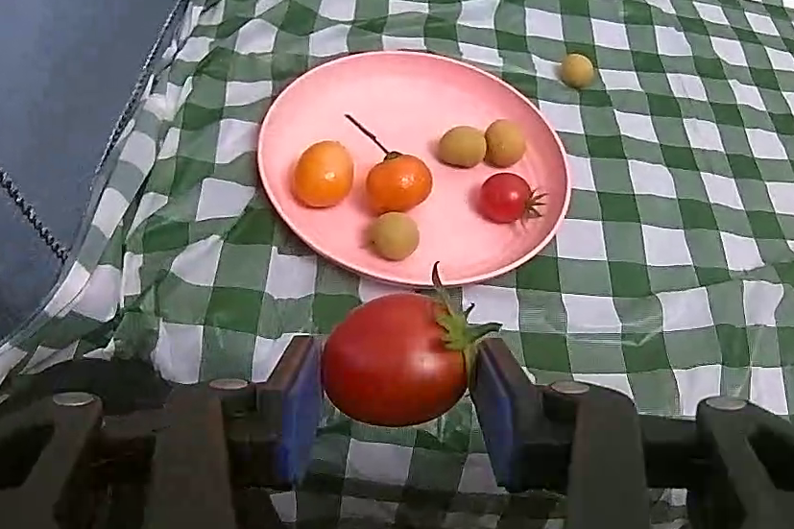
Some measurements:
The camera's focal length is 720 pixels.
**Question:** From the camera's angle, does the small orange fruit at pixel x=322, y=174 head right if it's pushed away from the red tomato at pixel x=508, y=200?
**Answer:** no

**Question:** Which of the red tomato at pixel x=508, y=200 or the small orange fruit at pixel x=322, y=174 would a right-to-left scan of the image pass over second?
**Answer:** the small orange fruit

